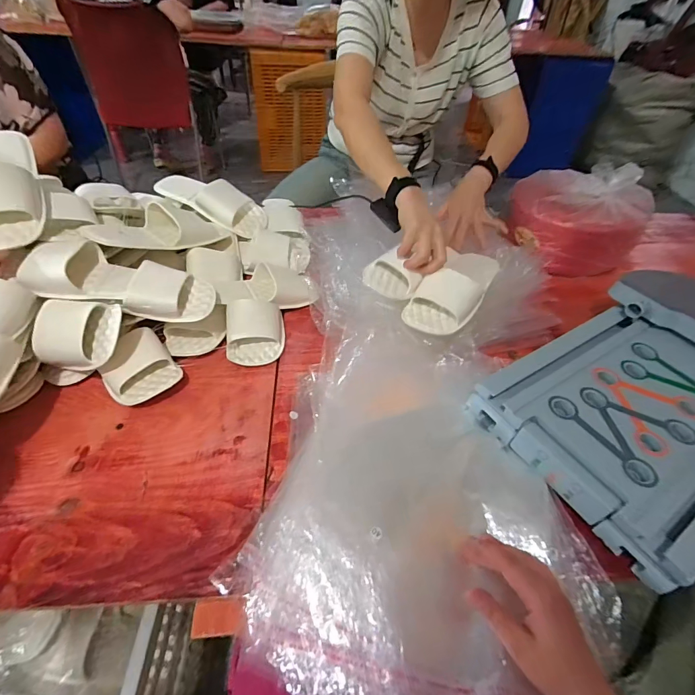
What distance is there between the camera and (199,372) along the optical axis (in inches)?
24.26

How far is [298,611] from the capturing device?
362 mm

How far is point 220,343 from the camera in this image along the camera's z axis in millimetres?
656

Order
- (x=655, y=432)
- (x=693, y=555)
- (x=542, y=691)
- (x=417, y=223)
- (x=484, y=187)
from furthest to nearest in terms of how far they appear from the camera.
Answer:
(x=484, y=187) → (x=417, y=223) → (x=655, y=432) → (x=693, y=555) → (x=542, y=691)

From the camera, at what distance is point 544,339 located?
73.0cm

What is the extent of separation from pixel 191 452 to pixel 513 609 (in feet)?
1.395

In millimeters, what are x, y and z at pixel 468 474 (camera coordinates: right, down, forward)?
(161, 169, 498)

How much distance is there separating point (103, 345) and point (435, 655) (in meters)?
0.560

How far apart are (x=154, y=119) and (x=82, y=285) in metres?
2.048

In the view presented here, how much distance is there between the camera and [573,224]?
0.826 meters

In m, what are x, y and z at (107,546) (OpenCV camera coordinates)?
(-0.278, 0.231, 0.433)

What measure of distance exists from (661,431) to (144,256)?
0.894 meters

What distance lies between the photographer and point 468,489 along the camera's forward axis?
0.484 metres

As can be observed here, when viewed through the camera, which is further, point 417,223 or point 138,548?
point 417,223

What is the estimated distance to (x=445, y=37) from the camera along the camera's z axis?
923mm

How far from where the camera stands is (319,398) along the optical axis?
518 mm

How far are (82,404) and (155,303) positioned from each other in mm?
189

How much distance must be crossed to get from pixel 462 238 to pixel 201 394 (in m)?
0.663

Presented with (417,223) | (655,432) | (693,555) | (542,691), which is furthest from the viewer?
(417,223)

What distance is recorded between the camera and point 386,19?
2.771ft

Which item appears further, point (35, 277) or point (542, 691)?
point (35, 277)

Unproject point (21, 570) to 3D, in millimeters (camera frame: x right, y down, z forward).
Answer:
(-361, 248, 415)

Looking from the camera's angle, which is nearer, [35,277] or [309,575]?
[309,575]
